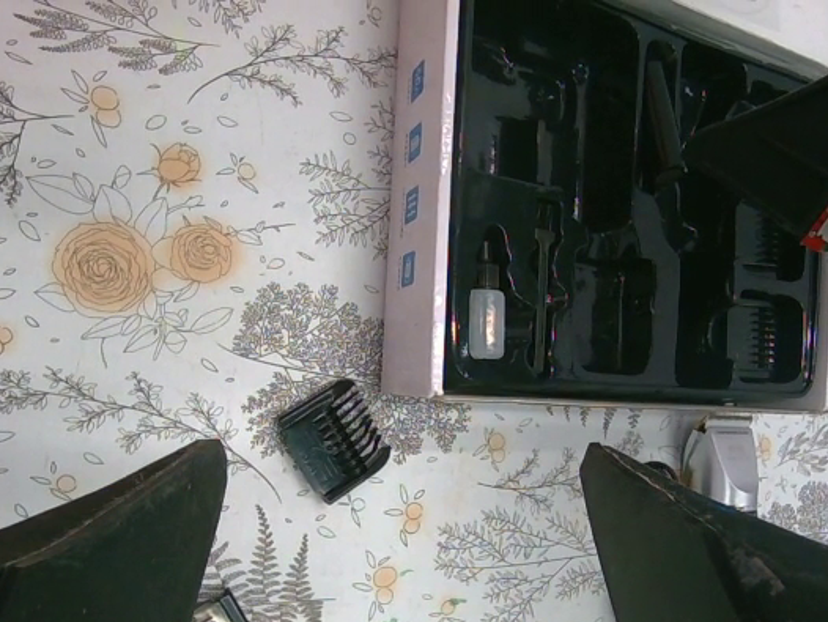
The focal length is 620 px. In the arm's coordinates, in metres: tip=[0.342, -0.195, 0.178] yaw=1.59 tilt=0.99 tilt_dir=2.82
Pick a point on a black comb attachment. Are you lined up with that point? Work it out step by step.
Black comb attachment: at (332, 440)
Spot straight below the gripper: (255, 430)
Gap right in the image ≈ 0.035 m
Gap up in the image ≈ -0.005 m
Image right, in the arm's axes = (cos(yaw), sin(yaw)) = (cos(1.59), sin(1.59)) = (-0.019, 1.000)
Image up, in the arm's axes = (-sin(yaw), cos(yaw)) = (-1.000, -0.019)
Move = gap right × image right + gap up × image up = 0.035 × (-0.019, 1.000) + (-0.005) × (-1.000, -0.019) = (0.004, 0.035) m
Goal = tip + move = (0.342, -0.195) + (0.004, 0.035) = (0.346, -0.160) m
Distance to move = √(0.004² + 0.035²) = 0.035 m
Lined up (within 0.02 m)? 0.035 ≥ 0.02, so no
